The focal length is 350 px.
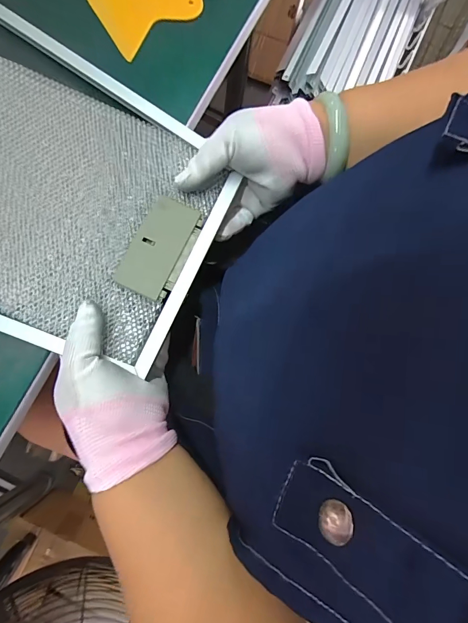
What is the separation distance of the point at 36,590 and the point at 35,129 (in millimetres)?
704

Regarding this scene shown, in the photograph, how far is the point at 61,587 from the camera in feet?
1.959

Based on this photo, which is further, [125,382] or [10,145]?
[10,145]

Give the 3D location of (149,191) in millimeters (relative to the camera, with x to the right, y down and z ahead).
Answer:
(-73, -105, 309)

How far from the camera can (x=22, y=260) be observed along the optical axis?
11.57 inches

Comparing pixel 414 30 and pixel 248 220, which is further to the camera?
pixel 414 30

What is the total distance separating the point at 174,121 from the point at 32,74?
0.136 m

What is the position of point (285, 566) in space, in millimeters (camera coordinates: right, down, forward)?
(23, 113, 157)

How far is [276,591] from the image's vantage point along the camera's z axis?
153 mm

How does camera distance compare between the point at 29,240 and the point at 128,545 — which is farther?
the point at 29,240

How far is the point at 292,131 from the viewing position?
0.924 feet

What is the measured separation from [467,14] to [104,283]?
3.367 feet

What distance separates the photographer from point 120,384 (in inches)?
9.73

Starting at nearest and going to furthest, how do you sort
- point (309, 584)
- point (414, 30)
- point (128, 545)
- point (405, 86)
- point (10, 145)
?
point (309, 584), point (128, 545), point (405, 86), point (10, 145), point (414, 30)

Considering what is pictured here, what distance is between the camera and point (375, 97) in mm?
286

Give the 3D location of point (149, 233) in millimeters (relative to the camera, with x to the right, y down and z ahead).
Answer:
(-70, -66, 296)

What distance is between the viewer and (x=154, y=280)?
28.9 centimetres

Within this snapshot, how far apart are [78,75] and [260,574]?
409mm

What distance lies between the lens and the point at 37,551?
753 millimetres

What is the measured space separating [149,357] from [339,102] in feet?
0.833

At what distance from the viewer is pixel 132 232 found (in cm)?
29.8

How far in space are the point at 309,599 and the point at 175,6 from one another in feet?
1.582

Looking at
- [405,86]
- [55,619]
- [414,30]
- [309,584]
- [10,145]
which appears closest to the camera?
[309,584]
